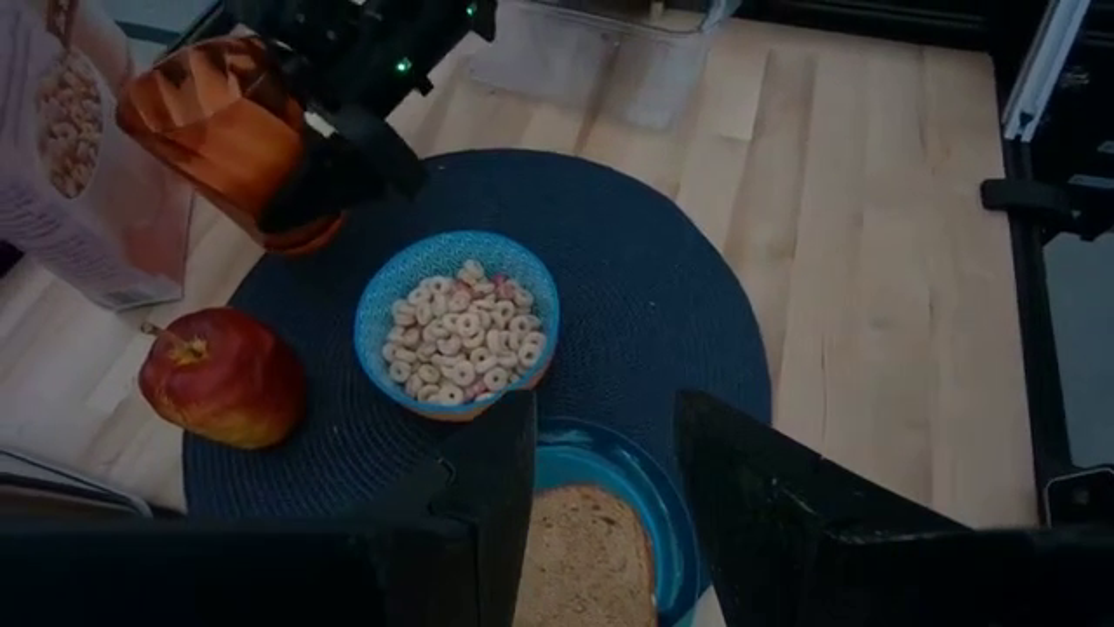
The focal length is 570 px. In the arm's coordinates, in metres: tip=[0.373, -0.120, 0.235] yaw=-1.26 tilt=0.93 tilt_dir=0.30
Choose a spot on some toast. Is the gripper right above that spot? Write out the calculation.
Toast: at (585, 558)
Spot straight below the gripper: (575, 590)
Error right in the image ≈ 0.006 m
Error up in the image ≈ 0.016 m
Image right, in the arm's axes = (cos(yaw), sin(yaw)) = (cos(-1.26), sin(-1.26)) = (0.306, -0.952)
Image up, in the arm's axes = (-sin(yaw), cos(yaw)) = (0.952, 0.306)
Move = error right × image right + error up × image up = 0.006 × (0.306, -0.952) + 0.016 × (0.952, 0.306) = (0.017, -0.001) m
Goal = tip + move = (0.373, -0.120) + (0.017, -0.001) = (0.390, -0.121) m
Distance to move = √(0.017² + (-0.001)²) = 0.017 m
Lined up (within 0.02 m)? 0.017 < 0.02, so yes
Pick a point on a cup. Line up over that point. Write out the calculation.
Cup: at (216, 126)
Spot straight below the gripper: (575, 590)
Error right in the image ≈ -0.201 m
Error up in the image ≈ 0.216 m
Image right, in the arm's axes = (cos(yaw), sin(yaw)) = (cos(-1.26), sin(-1.26)) = (0.306, -0.952)
Image up, in the arm's axes = (-sin(yaw), cos(yaw)) = (0.952, 0.306)
Move = error right × image right + error up × image up = -0.201 × (0.306, -0.952) + 0.216 × (0.952, 0.306) = (0.144, 0.257) m
Goal = tip + move = (0.373, -0.120) + (0.144, 0.257) = (0.517, 0.137) m
Distance to move = √(0.144² + 0.257²) = 0.295 m
Lined up to begin with (within 0.02 m)? 0.295 ≥ 0.02, so no
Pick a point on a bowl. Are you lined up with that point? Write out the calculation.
Bowl: at (460, 324)
Spot straight below the gripper: (575, 590)
Error right in the image ≈ -0.068 m
Error up in the image ≈ 0.137 m
Image right, in the arm's axes = (cos(yaw), sin(yaw)) = (cos(-1.26), sin(-1.26)) = (0.306, -0.952)
Image up, in the arm's axes = (-sin(yaw), cos(yaw)) = (0.952, 0.306)
Move = error right × image right + error up × image up = -0.068 × (0.306, -0.952) + 0.137 × (0.952, 0.306) = (0.110, 0.107) m
Goal = tip + move = (0.373, -0.120) + (0.110, 0.107) = (0.483, -0.013) m
Distance to move = √(0.110² + 0.107²) = 0.153 m
Lined up (within 0.02 m)? 0.153 ≥ 0.02, so no
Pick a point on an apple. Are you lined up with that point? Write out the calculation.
Apple: at (221, 377)
Spot straight below the gripper: (575, 590)
Error right in the image ≈ -0.186 m
Error up in the image ≈ 0.092 m
Image right, in the arm's axes = (cos(yaw), sin(yaw)) = (cos(-1.26), sin(-1.26)) = (0.306, -0.952)
Image up, in the arm's axes = (-sin(yaw), cos(yaw)) = (0.952, 0.306)
Move = error right × image right + error up × image up = -0.186 × (0.306, -0.952) + 0.092 × (0.952, 0.306) = (0.031, 0.205) m
Goal = tip + move = (0.373, -0.120) + (0.031, 0.205) = (0.404, 0.085) m
Distance to move = √(0.031² + 0.205²) = 0.207 m
Lined up (within 0.02 m)? 0.207 ≥ 0.02, so no
